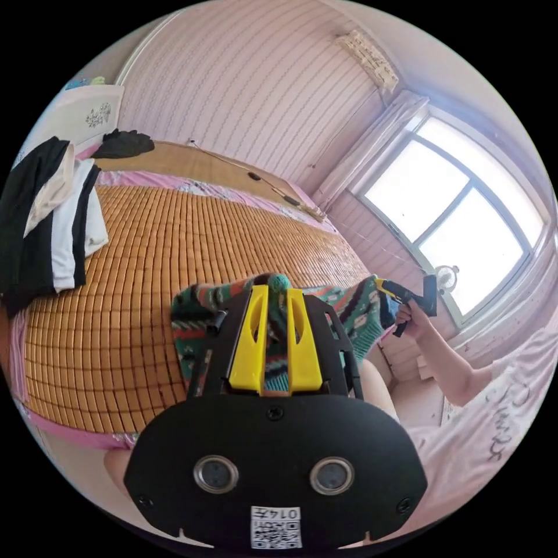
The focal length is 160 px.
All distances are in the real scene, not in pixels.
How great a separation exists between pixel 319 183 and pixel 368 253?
186.4 cm

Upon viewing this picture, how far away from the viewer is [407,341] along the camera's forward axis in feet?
7.05

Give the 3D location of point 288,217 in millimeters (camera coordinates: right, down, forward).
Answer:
(70, -694, 1595)

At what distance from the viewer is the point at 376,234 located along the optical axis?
2.67 m

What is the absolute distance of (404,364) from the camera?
2.15m

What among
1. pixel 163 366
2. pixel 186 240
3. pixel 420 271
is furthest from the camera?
pixel 420 271

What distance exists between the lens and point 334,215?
10.464 feet

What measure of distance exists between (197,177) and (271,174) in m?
1.78

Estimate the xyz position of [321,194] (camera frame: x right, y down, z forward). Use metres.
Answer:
(0.839, -1.896, 3.077)

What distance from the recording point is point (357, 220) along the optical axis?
2903 mm

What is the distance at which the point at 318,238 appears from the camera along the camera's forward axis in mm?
1642

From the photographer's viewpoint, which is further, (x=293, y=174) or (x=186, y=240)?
(x=293, y=174)

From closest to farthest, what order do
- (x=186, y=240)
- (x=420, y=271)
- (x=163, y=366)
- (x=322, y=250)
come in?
1. (x=163, y=366)
2. (x=186, y=240)
3. (x=322, y=250)
4. (x=420, y=271)

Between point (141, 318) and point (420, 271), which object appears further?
point (420, 271)

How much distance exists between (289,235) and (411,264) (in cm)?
228.7

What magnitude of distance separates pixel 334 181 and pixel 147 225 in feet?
11.21

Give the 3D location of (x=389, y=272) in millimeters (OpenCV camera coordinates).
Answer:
(1867, -208, 2487)

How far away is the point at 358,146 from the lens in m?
2.47

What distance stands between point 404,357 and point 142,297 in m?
3.33

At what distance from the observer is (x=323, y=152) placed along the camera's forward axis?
258.0 centimetres

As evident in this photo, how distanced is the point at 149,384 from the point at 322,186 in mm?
3866

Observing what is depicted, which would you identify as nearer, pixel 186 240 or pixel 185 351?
pixel 185 351

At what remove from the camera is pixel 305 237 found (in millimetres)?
1492
